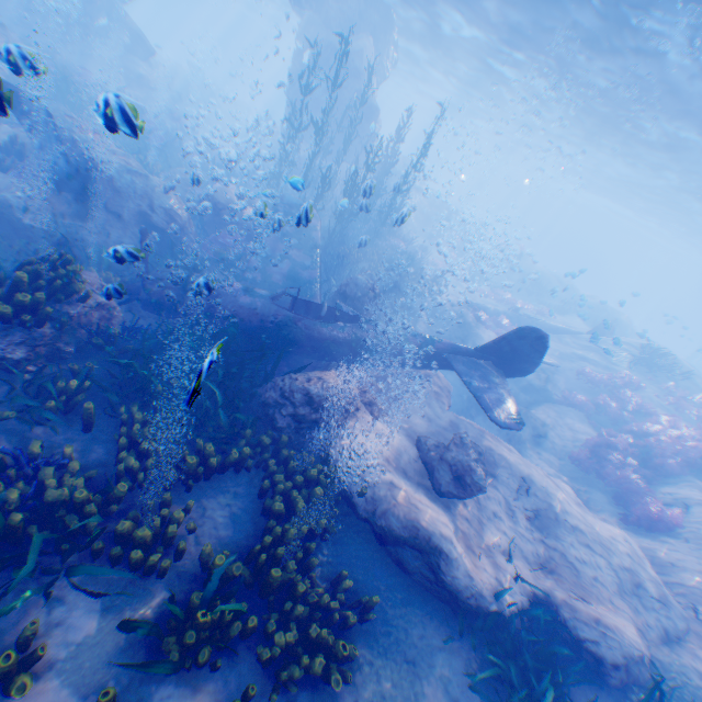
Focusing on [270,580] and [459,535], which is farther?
[459,535]

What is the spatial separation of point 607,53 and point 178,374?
21453mm

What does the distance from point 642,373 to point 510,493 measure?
1777 cm

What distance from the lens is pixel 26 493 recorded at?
15.0 feet

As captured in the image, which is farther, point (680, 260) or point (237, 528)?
point (680, 260)

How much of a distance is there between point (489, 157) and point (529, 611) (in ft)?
282

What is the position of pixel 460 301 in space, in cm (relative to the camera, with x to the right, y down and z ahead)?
(692, -316, 2225)

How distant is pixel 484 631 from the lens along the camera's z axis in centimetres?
575

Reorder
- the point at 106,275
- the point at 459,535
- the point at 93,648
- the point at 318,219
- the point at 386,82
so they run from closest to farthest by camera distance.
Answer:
the point at 93,648 < the point at 459,535 < the point at 106,275 < the point at 318,219 < the point at 386,82

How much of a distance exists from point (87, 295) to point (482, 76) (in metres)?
32.1

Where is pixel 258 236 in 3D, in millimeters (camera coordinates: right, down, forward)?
(-3612, -4467, 13680)

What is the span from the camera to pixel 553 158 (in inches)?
1650

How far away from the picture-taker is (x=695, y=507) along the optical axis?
11.0 metres

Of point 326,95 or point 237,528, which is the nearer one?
point 237,528

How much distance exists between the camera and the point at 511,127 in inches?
1494

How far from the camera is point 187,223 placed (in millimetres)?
11594

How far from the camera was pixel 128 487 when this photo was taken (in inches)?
207

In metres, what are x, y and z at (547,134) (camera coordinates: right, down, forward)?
(18.44, -20.29, 32.88)

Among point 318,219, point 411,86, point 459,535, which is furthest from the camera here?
point 411,86

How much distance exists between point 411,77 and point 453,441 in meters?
46.2

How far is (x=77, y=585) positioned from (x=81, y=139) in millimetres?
12942

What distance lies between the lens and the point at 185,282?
8773 millimetres

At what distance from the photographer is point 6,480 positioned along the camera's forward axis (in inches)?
179
